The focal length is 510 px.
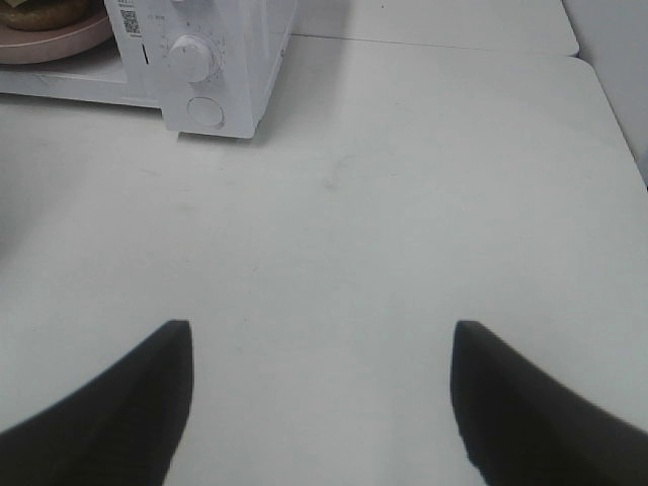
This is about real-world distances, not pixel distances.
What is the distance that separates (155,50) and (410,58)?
1.119ft

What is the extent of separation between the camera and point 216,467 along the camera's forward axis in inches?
13.00

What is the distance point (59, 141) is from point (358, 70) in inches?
14.04

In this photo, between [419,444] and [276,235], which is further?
[276,235]

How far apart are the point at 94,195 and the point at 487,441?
46.6 cm

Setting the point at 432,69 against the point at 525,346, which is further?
the point at 432,69

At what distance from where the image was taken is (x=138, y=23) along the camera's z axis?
443 mm

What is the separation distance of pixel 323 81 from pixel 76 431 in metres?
0.592

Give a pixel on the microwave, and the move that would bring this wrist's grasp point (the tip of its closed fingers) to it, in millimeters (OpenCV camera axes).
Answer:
[228, 61], offset (-87, -178, 338)

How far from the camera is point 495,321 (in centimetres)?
40.6

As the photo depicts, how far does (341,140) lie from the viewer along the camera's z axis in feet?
1.809

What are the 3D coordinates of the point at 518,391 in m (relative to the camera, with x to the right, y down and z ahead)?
(0.034, 0.029, 0.088)

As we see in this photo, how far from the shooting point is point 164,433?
0.325 feet

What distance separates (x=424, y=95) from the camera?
610mm

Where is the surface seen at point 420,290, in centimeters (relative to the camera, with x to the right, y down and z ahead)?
(8.1, 5.6, 42.3)

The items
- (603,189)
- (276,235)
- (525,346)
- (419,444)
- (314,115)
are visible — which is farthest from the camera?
(314,115)

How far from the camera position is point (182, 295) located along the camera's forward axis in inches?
16.39

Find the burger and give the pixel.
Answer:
(41,13)

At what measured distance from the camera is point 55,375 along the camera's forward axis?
36.9 cm
